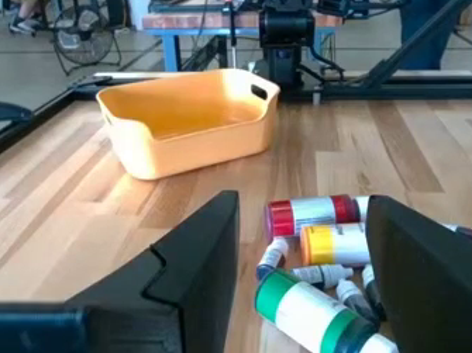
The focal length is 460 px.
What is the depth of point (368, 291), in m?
0.324
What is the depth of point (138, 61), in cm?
372.8
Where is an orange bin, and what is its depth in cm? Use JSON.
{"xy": [190, 120], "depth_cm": 64.1}
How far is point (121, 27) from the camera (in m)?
4.642
